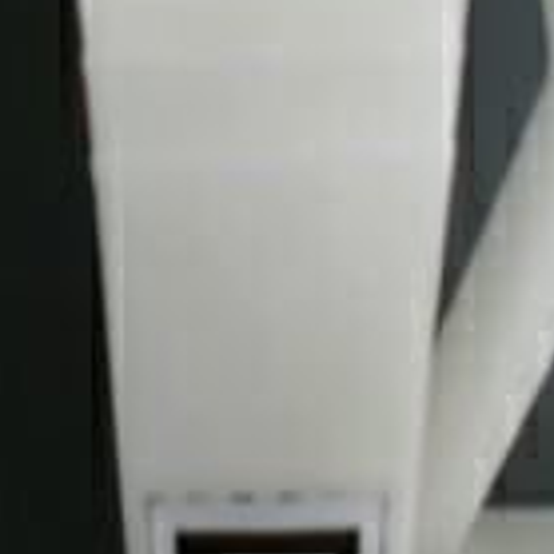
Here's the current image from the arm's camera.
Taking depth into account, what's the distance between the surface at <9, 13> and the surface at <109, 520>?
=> 97 millimeters
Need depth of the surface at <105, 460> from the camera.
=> 195 millimeters
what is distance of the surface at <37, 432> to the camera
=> 192 millimeters
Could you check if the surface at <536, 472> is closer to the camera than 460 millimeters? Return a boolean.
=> True
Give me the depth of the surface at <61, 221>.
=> 199 millimeters
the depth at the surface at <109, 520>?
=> 194 millimeters
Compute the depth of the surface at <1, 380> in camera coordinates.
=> 191 millimeters
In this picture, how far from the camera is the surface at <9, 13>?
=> 200 millimeters
